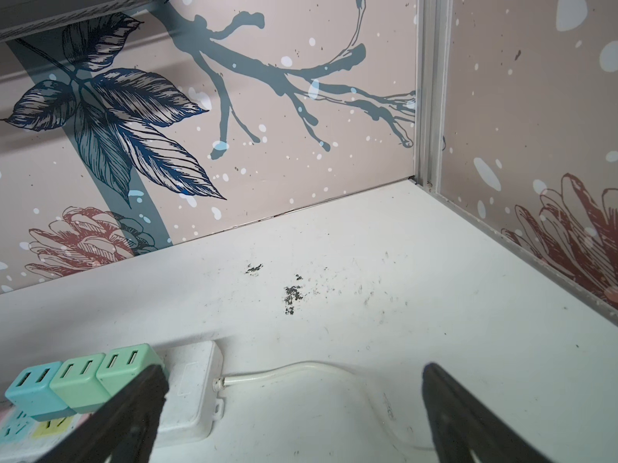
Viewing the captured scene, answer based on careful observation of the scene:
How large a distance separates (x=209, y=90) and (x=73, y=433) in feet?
1.615

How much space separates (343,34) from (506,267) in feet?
1.359

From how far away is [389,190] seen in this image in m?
0.525

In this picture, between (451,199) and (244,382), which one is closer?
(244,382)

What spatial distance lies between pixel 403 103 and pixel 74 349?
66.0cm

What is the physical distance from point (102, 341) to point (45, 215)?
1.068 ft

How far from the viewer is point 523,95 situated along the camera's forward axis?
33.6 centimetres

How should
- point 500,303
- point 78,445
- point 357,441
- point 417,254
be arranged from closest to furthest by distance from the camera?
point 78,445 < point 357,441 < point 500,303 < point 417,254

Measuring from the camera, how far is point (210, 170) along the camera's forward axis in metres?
0.510

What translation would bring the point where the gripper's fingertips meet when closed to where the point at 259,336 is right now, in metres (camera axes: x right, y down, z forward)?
(-0.052, 0.067, 0.211)

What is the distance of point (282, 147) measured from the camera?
0.517 metres

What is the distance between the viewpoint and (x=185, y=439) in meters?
0.225

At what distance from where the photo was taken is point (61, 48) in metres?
0.379

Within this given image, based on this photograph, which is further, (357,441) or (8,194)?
(8,194)

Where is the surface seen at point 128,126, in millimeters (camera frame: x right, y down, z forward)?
(-327, -177, 446)

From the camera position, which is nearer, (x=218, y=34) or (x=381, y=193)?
(x=218, y=34)

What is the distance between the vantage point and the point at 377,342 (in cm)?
27.7

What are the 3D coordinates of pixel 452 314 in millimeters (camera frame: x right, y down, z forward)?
(152, 83, 289)

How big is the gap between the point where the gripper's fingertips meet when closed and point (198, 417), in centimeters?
18.2

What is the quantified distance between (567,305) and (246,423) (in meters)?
0.328

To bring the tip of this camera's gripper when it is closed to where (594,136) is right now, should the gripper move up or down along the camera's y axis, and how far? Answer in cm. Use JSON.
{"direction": "up", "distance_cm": 13.8}

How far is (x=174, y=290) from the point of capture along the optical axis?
401 millimetres

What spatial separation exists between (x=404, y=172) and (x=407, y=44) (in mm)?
225

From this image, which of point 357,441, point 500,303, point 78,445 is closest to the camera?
point 78,445

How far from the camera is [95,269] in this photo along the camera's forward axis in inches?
19.41

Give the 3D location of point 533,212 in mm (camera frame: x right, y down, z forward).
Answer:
(300, -24, 369)

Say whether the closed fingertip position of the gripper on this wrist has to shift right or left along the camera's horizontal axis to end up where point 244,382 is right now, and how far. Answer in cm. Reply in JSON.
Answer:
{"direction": "left", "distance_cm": 5.9}
